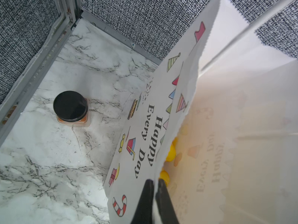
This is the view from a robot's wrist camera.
Q1. Does the gap between the lens and the black-lidded jar @ (70, 106) exceed 40 centimetres?
A1. No

Q2. How much distance separates the camera from the surface at (93, 152)? Roughly is fine.
A2. 28 centimetres

Q3. Could you estimate how far the surface at (118, 81) is from the camera? Roughly is fine.
A3. 33 centimetres

Q4. Camera distance of the surface at (24, 156)? Roughly is fine.
A4. 24 centimetres

Q5. What is the distance between the camera and the surface at (94, 101)? Roughly is fine.
A5. 30 centimetres

Q6. The surface at (240, 62) — depth? Roughly is fine.
A6. 14 centimetres

Q7. Depth-wise, which is further back, the surface at (289, 36) or the surface at (10, 184)?
A7. The surface at (289, 36)

Q8. Any idea how far the surface at (93, 152) is from the black-lidded jar @ (70, 106)? Roughly is fine.
A8. 13 centimetres

